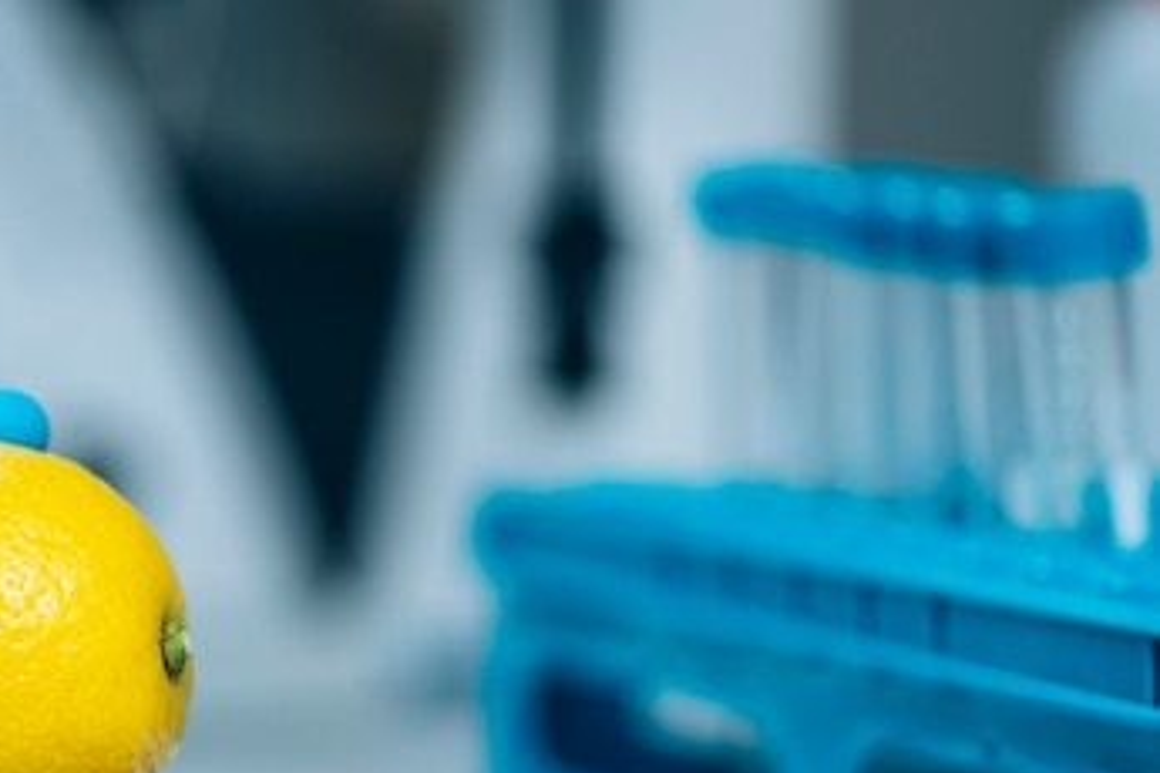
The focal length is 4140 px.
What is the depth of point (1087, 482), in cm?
73.9
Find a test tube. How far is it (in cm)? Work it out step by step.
Position in the image: (1074, 361)
Opposite edges: (1060, 189), (1091, 532)
Size in the image = sqrt((1091 - 1060)**2 + (532 - 189)**2) = 344 px
Physical size ~ 6.2 cm
Distance from the camera = focal length * physical size / size in the image = 4140 * 6.2 / 344 = 74.6 cm
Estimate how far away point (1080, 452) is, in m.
0.755
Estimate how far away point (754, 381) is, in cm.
84.3
